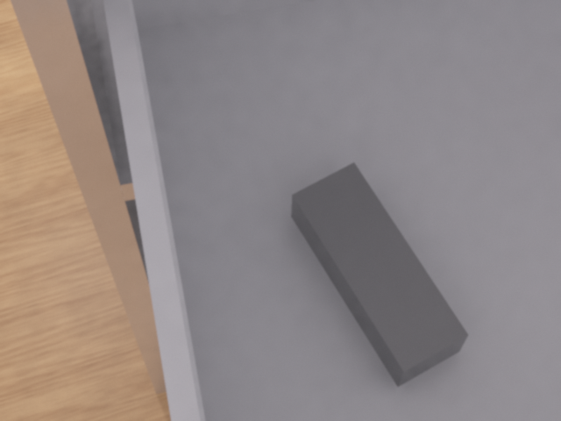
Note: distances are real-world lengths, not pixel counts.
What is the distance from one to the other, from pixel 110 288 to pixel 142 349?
135 mm

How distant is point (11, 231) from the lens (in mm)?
827

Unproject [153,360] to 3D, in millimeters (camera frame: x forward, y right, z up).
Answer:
(707, -78, -92)

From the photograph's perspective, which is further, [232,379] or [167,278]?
[232,379]

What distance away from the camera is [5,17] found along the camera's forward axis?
2.947 ft

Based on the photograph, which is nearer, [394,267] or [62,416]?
[394,267]

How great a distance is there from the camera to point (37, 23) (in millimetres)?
357

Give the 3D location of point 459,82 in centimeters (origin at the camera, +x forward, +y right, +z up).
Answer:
(49.2, 7.7, 5.5)

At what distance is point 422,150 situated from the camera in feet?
1.570

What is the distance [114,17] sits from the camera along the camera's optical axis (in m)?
0.373

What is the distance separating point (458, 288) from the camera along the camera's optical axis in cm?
45.5

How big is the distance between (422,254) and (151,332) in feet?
0.798

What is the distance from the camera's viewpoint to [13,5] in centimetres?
34.6

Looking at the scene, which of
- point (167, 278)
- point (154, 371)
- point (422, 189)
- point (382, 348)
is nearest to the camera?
point (167, 278)

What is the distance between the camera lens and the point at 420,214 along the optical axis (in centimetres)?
46.7

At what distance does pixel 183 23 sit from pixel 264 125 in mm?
62

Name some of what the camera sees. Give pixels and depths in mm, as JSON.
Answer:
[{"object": "block", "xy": [377, 274], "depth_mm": 433}]

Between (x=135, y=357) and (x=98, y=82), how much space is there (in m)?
0.375
